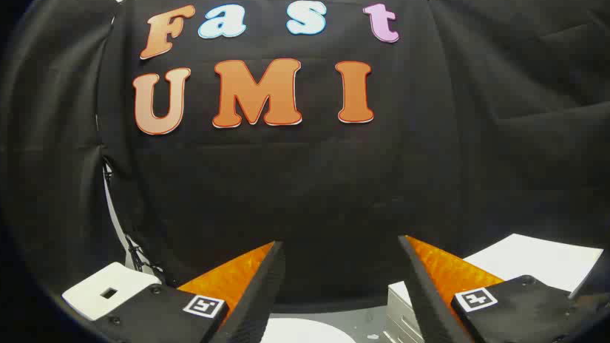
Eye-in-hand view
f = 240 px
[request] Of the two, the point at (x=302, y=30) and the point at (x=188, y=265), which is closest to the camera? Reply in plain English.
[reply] Between the point at (x=188, y=265) and the point at (x=302, y=30), the nearer to the camera turns out to be the point at (x=302, y=30).
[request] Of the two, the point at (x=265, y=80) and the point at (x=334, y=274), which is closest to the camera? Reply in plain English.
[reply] Between the point at (x=334, y=274) and the point at (x=265, y=80), the nearer to the camera turns out to be the point at (x=265, y=80).
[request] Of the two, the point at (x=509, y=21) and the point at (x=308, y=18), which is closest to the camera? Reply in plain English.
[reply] Between the point at (x=308, y=18) and the point at (x=509, y=21), the nearer to the camera turns out to be the point at (x=509, y=21).
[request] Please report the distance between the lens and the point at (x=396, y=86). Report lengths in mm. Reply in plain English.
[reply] The camera sees the point at (x=396, y=86) at a depth of 1017 mm.
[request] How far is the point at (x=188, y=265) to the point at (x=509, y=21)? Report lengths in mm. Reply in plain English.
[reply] Measured point to point, the point at (x=188, y=265) and the point at (x=509, y=21) are 2239 mm apart.
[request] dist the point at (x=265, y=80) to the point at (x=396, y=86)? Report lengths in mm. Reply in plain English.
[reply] As the crow flies, the point at (x=265, y=80) to the point at (x=396, y=86) is 624 mm.
